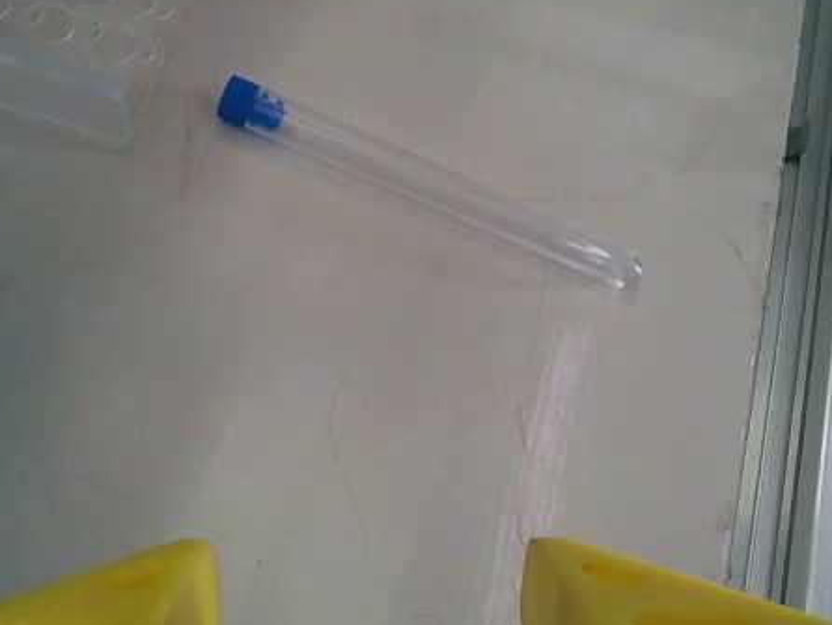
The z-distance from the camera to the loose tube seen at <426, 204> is 26.3 centimetres.
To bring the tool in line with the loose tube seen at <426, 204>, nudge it right.
